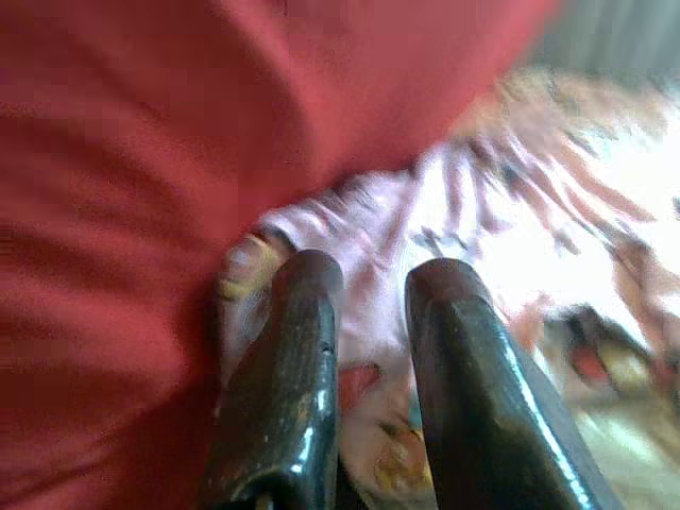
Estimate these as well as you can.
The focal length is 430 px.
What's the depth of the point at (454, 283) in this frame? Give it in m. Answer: 0.084
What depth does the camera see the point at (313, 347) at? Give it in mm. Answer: 65
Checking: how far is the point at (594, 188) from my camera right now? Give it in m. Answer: 0.696
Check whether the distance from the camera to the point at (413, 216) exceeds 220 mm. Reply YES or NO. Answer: YES.
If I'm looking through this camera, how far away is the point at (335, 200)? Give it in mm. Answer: 474
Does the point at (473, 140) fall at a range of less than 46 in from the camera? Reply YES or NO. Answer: YES.
